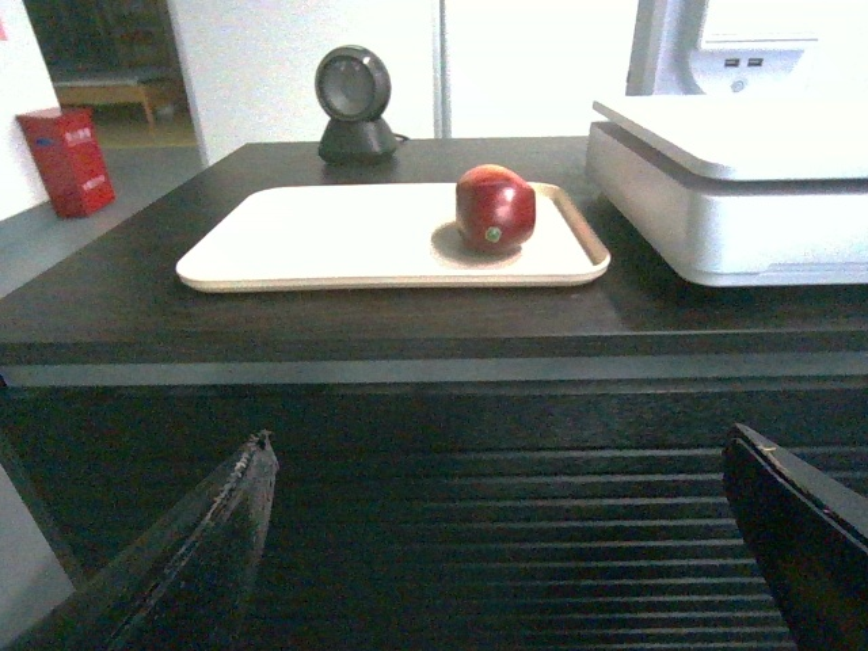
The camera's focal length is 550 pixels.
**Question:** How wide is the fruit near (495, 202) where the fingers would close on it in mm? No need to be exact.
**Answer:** 57 millimetres.

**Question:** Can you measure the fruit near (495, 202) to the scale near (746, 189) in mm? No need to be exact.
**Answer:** 154 millimetres.

